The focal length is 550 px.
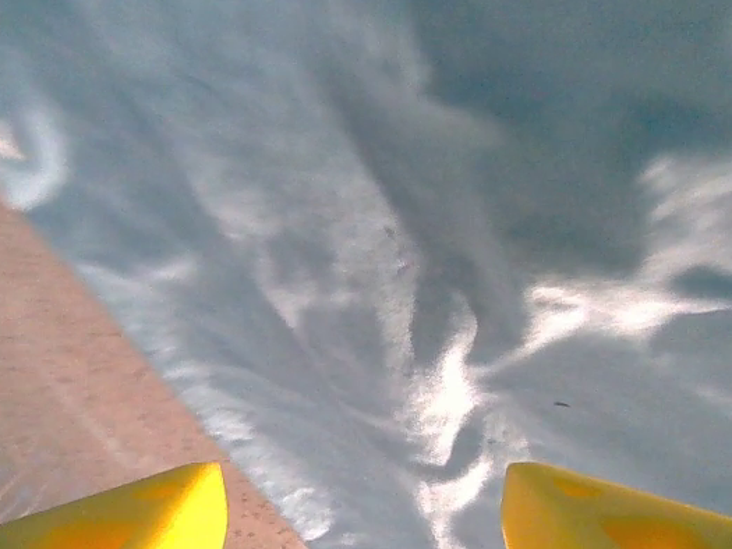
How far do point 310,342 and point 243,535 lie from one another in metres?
0.168

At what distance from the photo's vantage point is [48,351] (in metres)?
0.250

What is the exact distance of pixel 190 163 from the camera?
159mm

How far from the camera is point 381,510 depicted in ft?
0.757

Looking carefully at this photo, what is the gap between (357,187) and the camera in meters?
0.145

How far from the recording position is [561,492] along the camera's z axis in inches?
3.02

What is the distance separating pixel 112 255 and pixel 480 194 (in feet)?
0.439

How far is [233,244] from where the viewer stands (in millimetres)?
171

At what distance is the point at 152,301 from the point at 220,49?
103 mm

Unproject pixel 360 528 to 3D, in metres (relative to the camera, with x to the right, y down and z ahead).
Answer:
(-0.003, 0.116, 0.246)

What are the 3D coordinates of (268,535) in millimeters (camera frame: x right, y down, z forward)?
(-51, 138, 282)

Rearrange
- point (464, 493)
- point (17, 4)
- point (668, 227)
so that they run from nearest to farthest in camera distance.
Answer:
point (668, 227) < point (17, 4) < point (464, 493)

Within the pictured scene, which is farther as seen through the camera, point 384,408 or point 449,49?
point 384,408

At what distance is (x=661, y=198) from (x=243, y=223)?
0.365ft

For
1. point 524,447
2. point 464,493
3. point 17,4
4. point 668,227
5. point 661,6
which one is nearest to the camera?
point 661,6

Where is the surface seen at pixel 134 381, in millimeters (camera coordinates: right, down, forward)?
(-103, 47, 239)

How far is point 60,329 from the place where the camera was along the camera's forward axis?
23.5 centimetres

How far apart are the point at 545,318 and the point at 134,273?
0.463 ft

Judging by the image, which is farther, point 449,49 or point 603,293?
point 603,293

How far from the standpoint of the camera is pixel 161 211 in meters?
0.173

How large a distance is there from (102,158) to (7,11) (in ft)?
0.147

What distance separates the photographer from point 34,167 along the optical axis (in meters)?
0.182

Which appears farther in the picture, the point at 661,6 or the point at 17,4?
the point at 17,4
